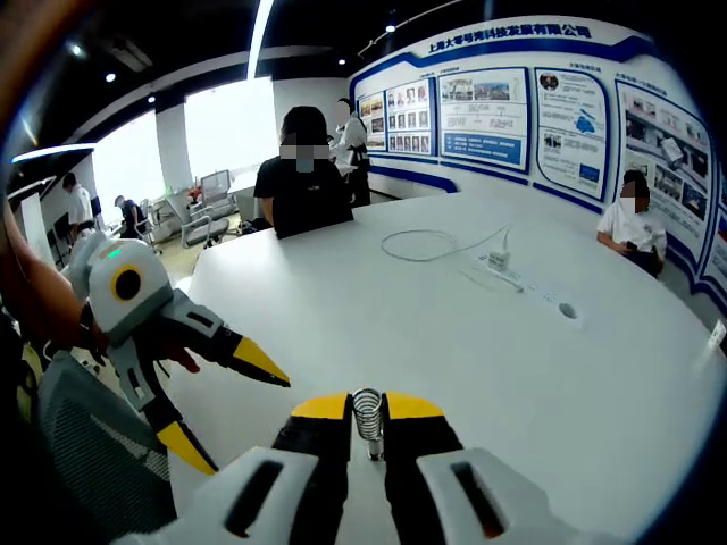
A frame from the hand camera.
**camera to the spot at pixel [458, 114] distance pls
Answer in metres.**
2.027 m

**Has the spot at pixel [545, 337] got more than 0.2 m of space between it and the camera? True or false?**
true

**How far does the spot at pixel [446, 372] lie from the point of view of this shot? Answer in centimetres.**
24.2 cm

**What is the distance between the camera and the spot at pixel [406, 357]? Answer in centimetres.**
26.6 cm

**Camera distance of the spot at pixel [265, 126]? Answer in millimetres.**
3357 mm

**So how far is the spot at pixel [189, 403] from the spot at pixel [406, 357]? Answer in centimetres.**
27.5 cm

